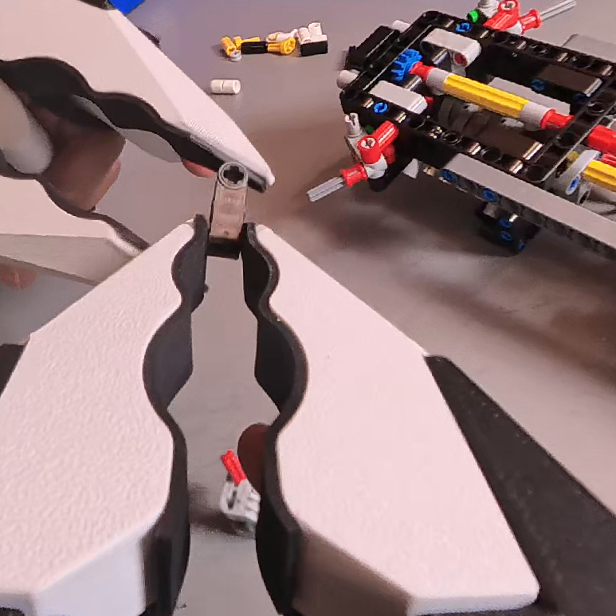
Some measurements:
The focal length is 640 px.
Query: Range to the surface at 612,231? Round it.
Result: 8 inches
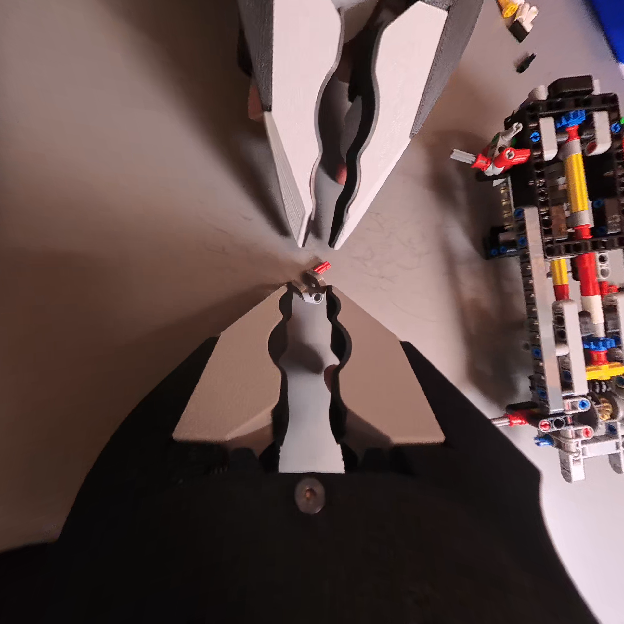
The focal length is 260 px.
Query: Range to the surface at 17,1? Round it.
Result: 5 inches
